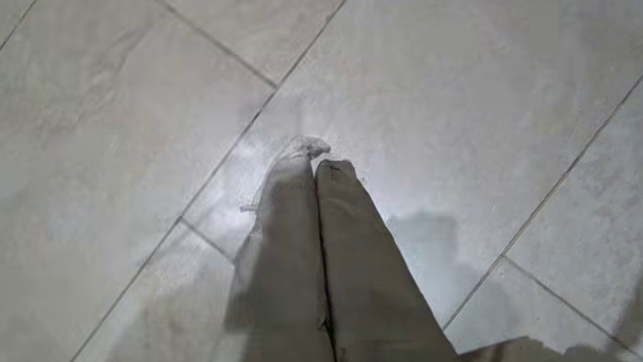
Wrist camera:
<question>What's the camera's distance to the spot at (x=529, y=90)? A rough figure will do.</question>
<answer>That's 69 centimeters.</answer>
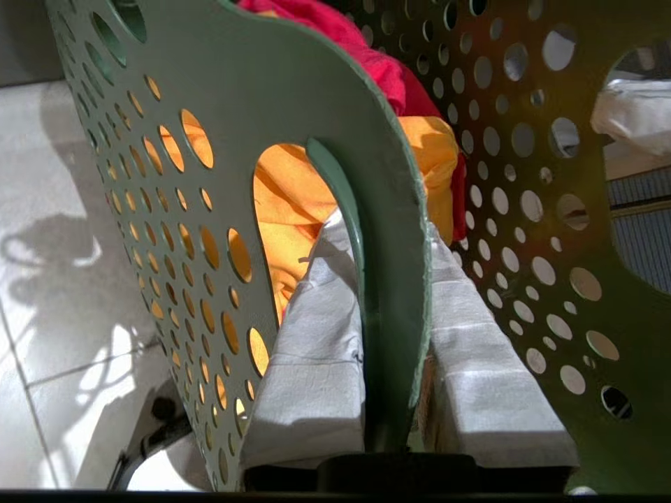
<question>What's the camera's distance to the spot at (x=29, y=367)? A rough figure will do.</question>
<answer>That's 58 centimeters.</answer>
